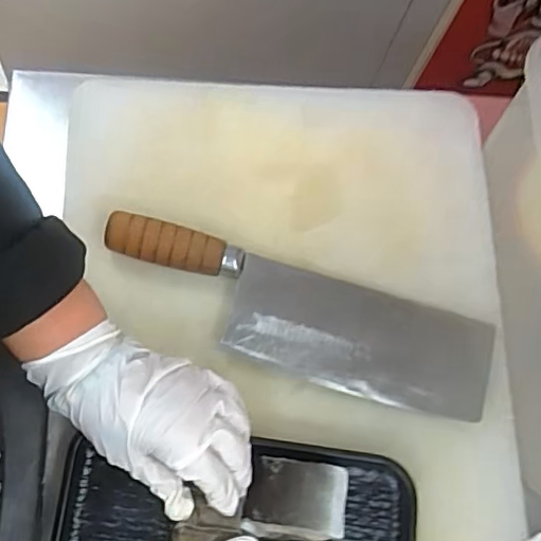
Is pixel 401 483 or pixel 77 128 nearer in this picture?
pixel 401 483

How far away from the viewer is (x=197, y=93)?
21.18 inches

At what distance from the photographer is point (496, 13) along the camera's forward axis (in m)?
1.233

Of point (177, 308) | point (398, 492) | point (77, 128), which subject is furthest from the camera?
point (77, 128)

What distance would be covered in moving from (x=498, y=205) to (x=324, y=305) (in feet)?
0.739

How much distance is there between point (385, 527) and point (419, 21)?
1.058 metres

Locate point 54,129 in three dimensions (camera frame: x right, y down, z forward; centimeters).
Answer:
(-18.5, -11.8, 51.7)

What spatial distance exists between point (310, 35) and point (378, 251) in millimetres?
896

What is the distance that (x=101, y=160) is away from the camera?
51.0cm

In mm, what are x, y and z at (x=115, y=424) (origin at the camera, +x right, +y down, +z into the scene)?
(-93, 92, 348)

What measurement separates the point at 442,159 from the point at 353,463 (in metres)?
0.254

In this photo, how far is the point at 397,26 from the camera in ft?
4.121

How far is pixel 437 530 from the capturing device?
0.433 meters

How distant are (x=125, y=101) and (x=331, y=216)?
0.203 meters

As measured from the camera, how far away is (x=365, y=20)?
49.11 inches

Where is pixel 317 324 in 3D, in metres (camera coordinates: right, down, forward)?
(0.033, 0.042, 0.467)

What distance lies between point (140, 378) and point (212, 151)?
0.224 m

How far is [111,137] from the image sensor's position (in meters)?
0.520

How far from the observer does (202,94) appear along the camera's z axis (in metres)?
0.539

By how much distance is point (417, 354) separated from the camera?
0.477 metres

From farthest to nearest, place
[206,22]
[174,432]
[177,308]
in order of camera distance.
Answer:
[206,22]
[177,308]
[174,432]

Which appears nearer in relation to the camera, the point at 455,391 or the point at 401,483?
the point at 401,483

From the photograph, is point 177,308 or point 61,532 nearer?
point 61,532
